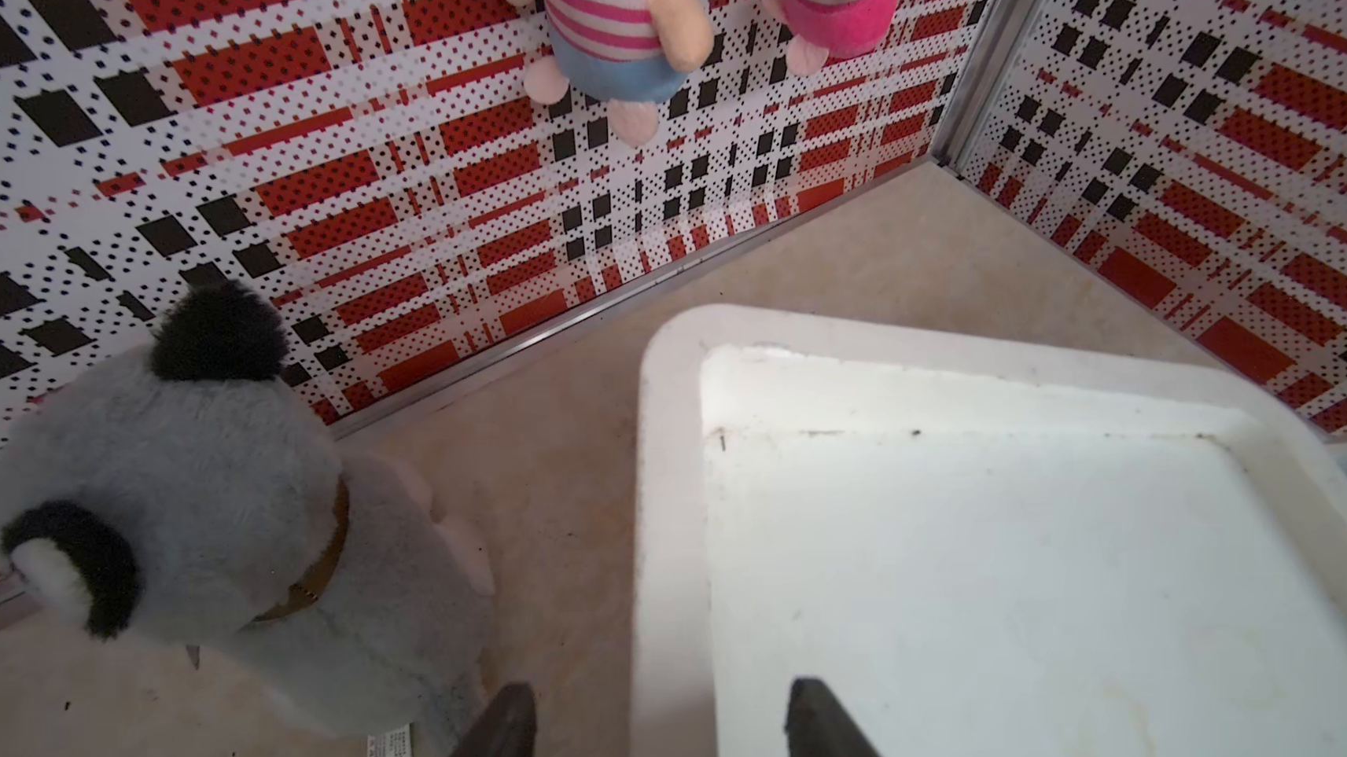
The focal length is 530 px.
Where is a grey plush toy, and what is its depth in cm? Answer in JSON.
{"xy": [222, 516], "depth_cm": 20.1}
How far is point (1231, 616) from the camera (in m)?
0.136
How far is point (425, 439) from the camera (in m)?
0.437
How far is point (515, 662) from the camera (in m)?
0.351
